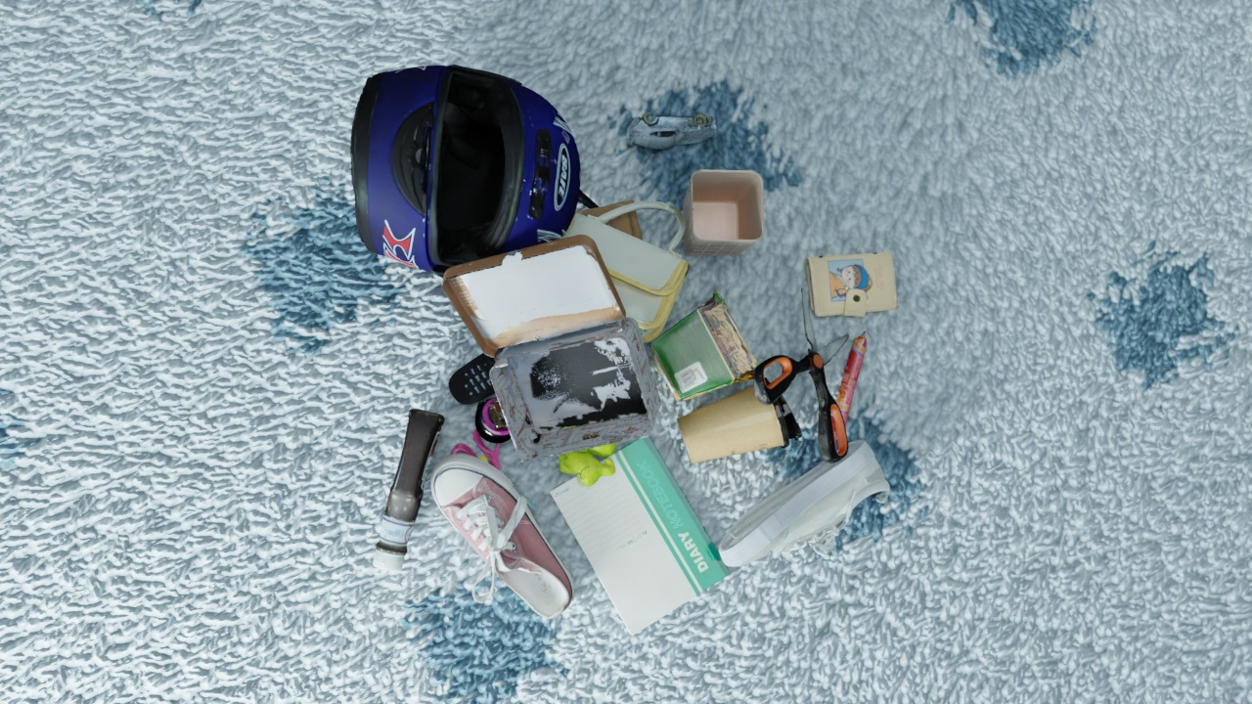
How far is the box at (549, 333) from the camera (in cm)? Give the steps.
Edges: (515, 251), (602, 445)
Real size across the view ≈ 24.4 cm
Size in pixels = √((602 − 515)² + (445 − 251)²) = 213 px
Focal length ≈ 900 px
Distance = focal length × real size / size in pixels = 900 × 24.4 / 213 = 103.1 cm
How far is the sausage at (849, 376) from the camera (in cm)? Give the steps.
Edges: (864, 333), (842, 418)
Real size across the view ≈ 11.7 cm
Size in pixels = √((864 − 842)² + (418 − 333)²) = 88 px
Distance = focal length × real size / size in pixels = 900 × 11.7 / 88 = 119.7 cm
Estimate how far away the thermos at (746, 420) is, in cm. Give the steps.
Edges: (680, 432), (790, 410)
Real size across the view ≈ 14.2 cm
Size in pixels = √((790 − 680)² + (432 − 410)²) = 112 px
Distance = focal length × real size / size in pixels = 900 × 14.2 / 112 = 114.1 cm
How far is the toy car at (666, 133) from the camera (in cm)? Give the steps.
Edges: (627, 131), (716, 132)
Real size across the view ≈ 11.8 cm
Size in pixels = √((716 − 627)² + (132 − 131)²) = 89 px
Distance = focal length × real size / size in pixels = 900 × 11.8 / 89 = 119.3 cm
